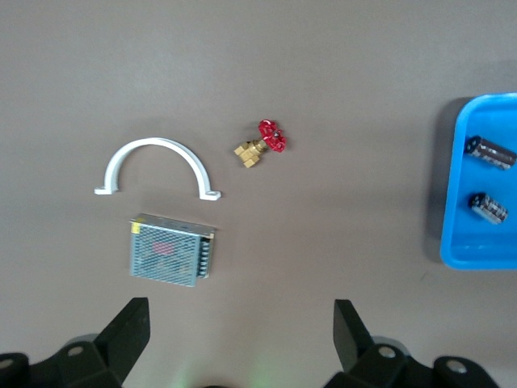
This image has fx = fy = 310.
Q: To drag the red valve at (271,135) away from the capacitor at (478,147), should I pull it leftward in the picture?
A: yes
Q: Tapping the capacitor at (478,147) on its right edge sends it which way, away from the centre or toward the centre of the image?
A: toward the centre
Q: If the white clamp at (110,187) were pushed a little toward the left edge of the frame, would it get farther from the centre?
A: yes
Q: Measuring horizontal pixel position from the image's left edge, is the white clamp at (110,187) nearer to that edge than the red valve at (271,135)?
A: yes
